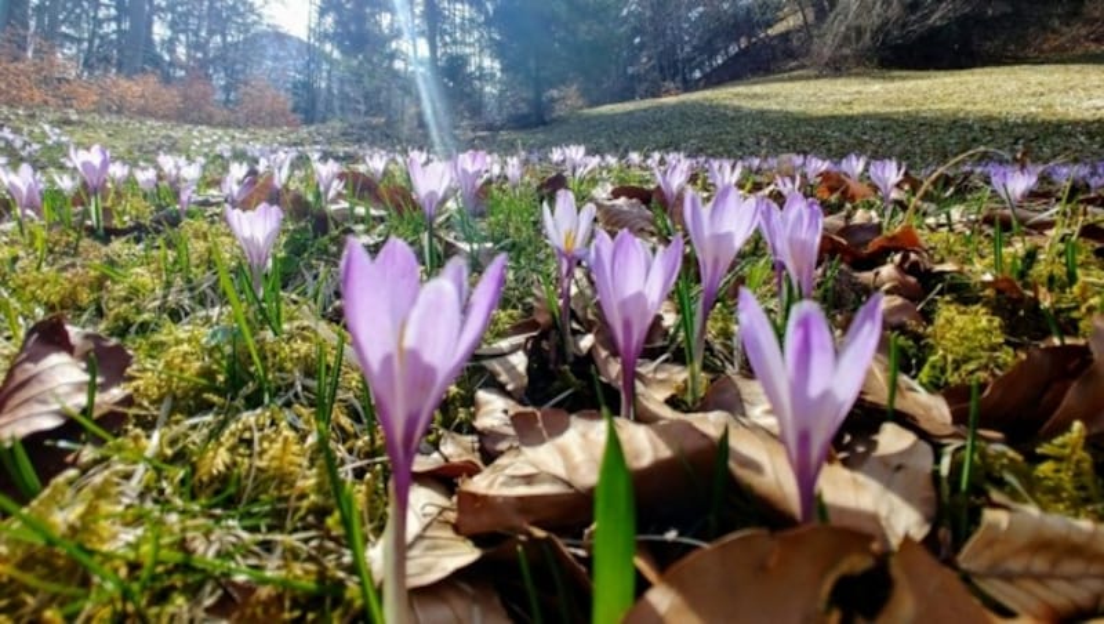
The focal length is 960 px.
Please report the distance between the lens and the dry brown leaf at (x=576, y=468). 26.1 cm or so.
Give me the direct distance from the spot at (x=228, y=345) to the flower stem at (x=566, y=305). Just about 13.5 cm.
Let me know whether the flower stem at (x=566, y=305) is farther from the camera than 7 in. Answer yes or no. yes
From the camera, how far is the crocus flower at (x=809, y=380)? The crocus flower at (x=809, y=380) sits about 20.3 cm away.
